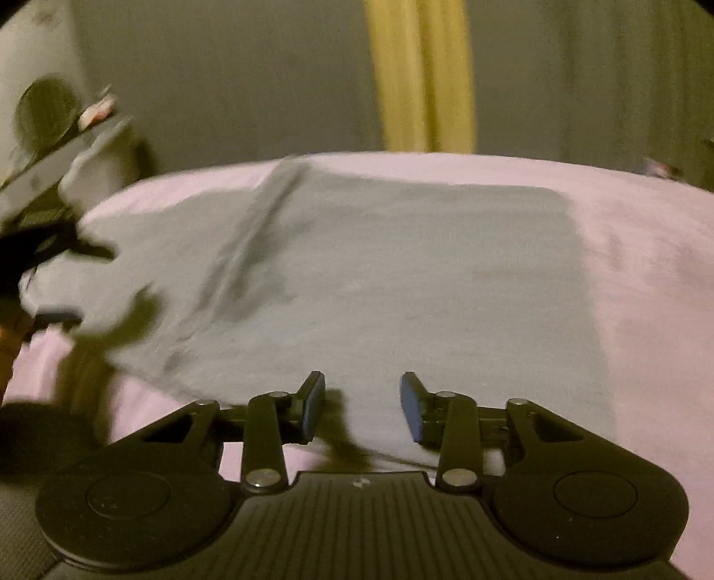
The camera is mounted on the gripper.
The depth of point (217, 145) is 1314 mm.
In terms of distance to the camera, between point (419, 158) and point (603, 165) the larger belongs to point (603, 165).
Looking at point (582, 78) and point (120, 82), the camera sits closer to point (582, 78).
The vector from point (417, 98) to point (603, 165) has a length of 699 mm.
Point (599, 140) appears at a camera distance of 832 mm.
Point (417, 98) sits 975 mm from the camera.
